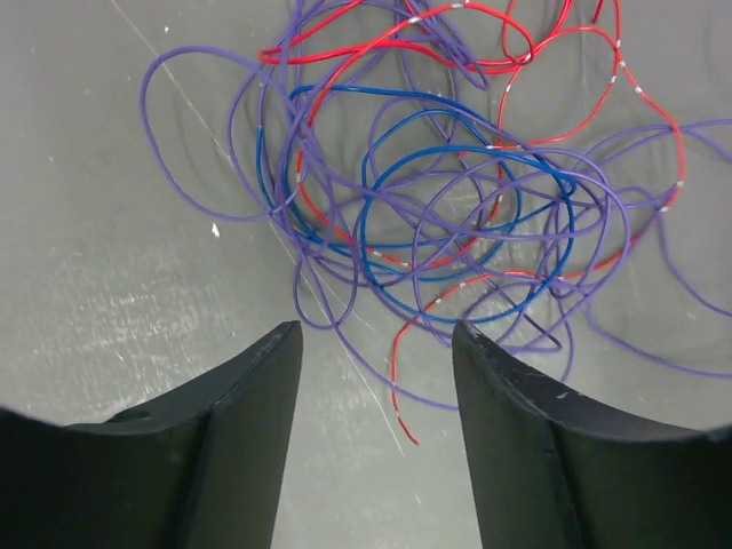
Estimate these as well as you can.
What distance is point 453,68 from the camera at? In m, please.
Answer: It's 0.20m away.
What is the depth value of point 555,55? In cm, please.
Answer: Close to 21cm.
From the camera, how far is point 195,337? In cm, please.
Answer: Point 195,337 sits about 22cm away.
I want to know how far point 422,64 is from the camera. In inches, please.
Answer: 8in or so.
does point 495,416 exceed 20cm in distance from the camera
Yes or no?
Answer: no
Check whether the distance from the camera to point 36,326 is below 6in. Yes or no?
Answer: no
